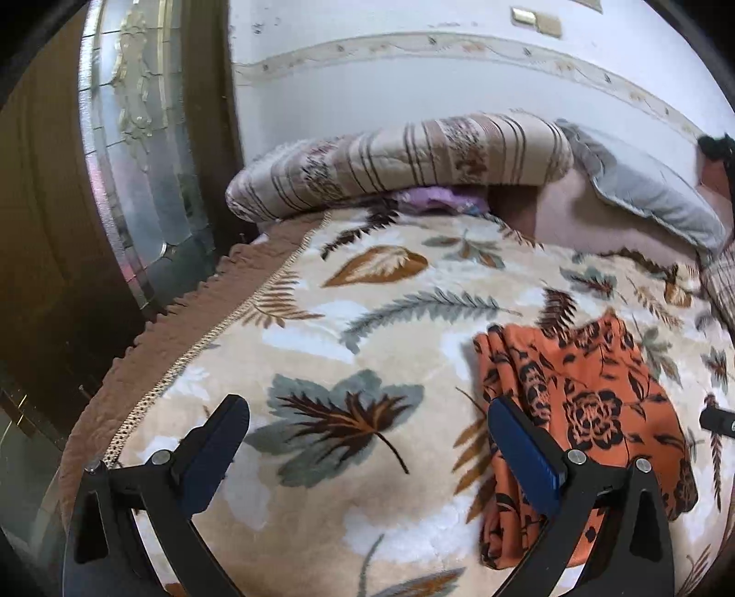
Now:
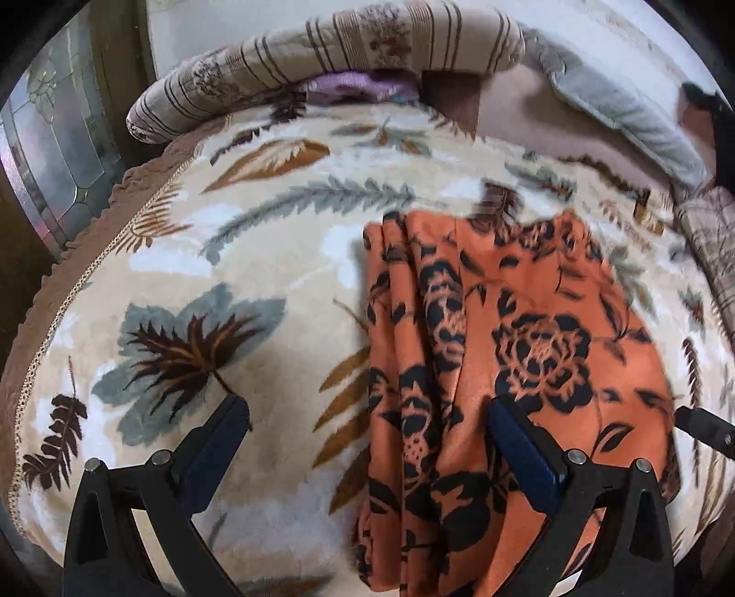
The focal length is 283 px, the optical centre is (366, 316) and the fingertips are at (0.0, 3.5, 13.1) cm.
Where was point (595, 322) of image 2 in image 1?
[625, 393]
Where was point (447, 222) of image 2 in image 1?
[529, 333]
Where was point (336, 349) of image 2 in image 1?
[461, 420]
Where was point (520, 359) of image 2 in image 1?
[578, 419]
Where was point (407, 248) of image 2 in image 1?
[507, 353]
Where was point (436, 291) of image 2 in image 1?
[531, 380]
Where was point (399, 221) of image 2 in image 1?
[499, 333]
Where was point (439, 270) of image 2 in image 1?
[532, 368]
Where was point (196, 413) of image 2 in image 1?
[362, 463]
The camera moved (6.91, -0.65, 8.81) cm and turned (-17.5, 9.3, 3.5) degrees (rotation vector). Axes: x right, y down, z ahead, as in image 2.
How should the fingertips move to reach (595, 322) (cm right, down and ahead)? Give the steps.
In image 1: (625, 393)
Lens distortion: too large to triangulate
Estimated depth ≈ 14.1 cm
Right of the camera ≈ 15.1 cm
Down from the camera ≈ 0.4 cm
From the fingertips = (right, down, depth) - fingertips = (15.1, 0.4, 14.1) - (0.0, 3.5, 13.1) = (15.1, -3.1, 1.0) cm
Is that point where the fingertips would close? no
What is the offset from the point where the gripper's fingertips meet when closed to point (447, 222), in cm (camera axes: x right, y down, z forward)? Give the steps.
In image 1: (529, 333)
Lens distortion: too large to triangulate
Estimated depth ≈ 19.7 cm
Right of the camera ≈ 6.0 cm
Down from the camera ≈ -7.0 cm
From the fingertips = (right, down, depth) - fingertips = (6.0, -7.0, 19.7) - (0.0, 3.5, 13.1) = (6.0, -10.5, 6.6) cm
Is that point where the fingertips would close? no
